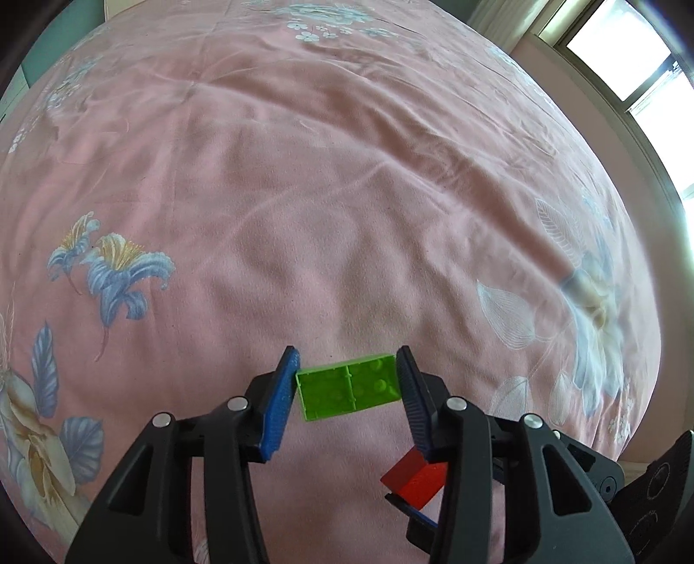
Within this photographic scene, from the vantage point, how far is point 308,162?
7.15 inches

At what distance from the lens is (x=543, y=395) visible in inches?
6.37

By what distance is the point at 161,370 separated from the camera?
11.8cm

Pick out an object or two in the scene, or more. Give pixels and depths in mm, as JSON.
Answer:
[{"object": "pink bedspread", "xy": [304, 195], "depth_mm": 172}, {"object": "green brick", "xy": [349, 386], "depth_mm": 104}]

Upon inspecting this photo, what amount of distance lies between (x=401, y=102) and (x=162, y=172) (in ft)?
0.768

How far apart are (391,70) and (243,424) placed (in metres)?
0.368

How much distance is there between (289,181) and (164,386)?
15.6 centimetres

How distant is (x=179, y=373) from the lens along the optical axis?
12.1 cm

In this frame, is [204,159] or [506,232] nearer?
[204,159]

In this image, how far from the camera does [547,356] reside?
17.1 centimetres

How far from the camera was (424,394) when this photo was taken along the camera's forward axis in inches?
3.22

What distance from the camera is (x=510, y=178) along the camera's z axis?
22.8 cm

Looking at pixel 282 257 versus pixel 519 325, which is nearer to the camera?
pixel 282 257

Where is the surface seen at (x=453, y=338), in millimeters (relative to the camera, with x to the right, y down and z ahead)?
(68, 33, 165)

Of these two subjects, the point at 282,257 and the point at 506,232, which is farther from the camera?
the point at 506,232

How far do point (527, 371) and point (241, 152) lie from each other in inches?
10.92

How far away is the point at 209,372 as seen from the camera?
127mm

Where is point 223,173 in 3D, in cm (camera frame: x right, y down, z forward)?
(-9.1, -8.2, 16.3)
